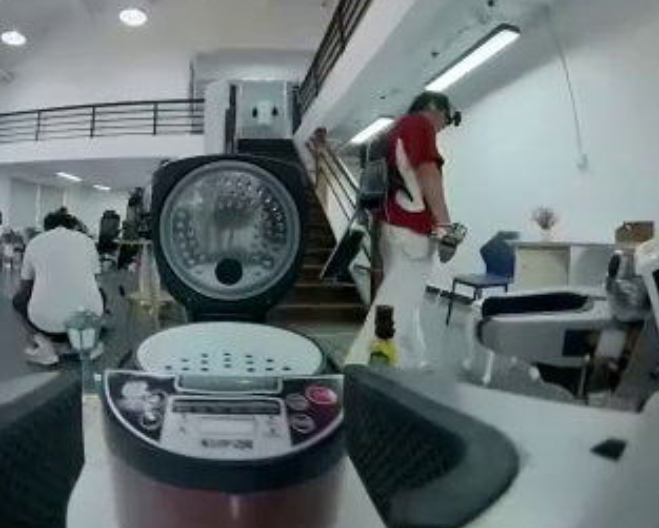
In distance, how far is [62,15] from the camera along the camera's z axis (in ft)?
11.79

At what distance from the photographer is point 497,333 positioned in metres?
0.25

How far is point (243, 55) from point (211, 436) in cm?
738.0

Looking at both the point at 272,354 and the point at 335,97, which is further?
the point at 335,97

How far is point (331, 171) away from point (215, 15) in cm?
464.2

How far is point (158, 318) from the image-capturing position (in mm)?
2431

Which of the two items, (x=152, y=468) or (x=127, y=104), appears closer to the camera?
(x=152, y=468)

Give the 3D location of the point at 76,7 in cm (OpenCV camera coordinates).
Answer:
(-452.2, -504.9, 358.6)

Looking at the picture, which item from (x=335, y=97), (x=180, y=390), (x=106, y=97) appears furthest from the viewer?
(x=106, y=97)

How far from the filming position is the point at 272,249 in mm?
527

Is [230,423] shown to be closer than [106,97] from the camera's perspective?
Yes

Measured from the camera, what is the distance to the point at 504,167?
3.01 metres

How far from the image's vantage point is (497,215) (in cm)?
313.5

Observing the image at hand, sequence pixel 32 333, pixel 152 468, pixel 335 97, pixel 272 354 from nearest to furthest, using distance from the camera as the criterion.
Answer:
pixel 152 468 < pixel 272 354 < pixel 32 333 < pixel 335 97

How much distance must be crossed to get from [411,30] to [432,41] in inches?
22.32

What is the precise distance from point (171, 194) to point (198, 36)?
275.90 inches

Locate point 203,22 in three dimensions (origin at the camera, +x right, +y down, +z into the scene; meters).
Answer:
(-2.311, -5.091, 5.119)

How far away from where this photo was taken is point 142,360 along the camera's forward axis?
0.34 meters

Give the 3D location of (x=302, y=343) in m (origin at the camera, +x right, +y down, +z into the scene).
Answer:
(-0.035, 0.112, 0.447)

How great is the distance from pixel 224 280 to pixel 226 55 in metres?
7.03

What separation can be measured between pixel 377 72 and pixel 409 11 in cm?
104.6

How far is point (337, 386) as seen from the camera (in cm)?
27.3

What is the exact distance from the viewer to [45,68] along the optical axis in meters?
4.03
